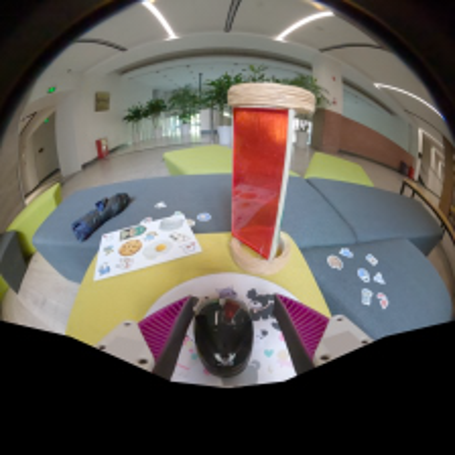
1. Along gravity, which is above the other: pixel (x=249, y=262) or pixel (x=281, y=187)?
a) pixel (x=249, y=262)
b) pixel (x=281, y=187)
b) pixel (x=281, y=187)
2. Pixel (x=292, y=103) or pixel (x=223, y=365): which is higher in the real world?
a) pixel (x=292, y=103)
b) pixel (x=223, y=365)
a) pixel (x=292, y=103)
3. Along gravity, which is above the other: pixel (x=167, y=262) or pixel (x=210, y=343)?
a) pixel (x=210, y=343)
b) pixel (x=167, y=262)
a) pixel (x=210, y=343)
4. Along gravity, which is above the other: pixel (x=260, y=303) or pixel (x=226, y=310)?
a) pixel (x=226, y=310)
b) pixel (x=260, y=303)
a) pixel (x=226, y=310)
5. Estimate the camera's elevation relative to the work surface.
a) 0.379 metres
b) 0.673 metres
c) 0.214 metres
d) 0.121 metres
c) 0.214 metres
